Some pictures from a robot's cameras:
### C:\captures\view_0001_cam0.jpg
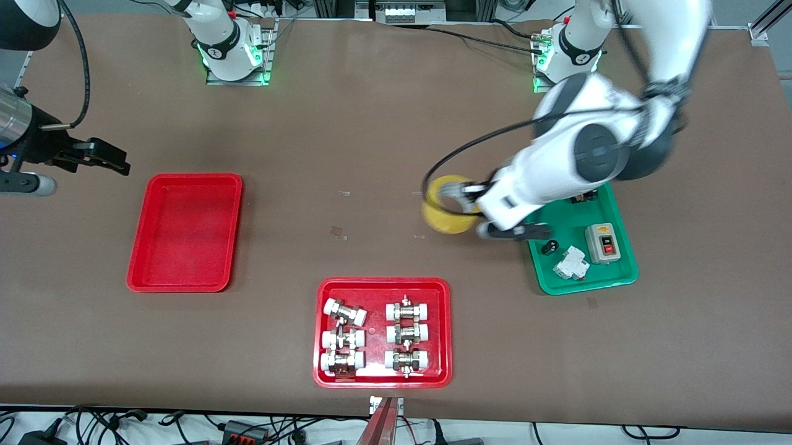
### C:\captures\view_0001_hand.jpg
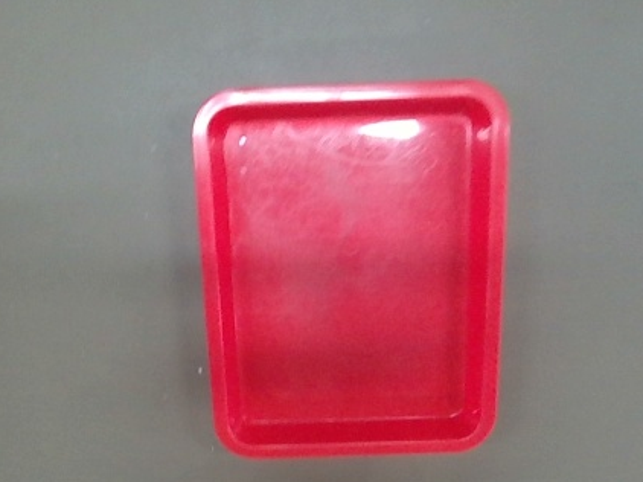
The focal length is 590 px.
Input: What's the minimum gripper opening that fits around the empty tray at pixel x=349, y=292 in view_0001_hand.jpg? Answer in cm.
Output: 26.3 centimetres
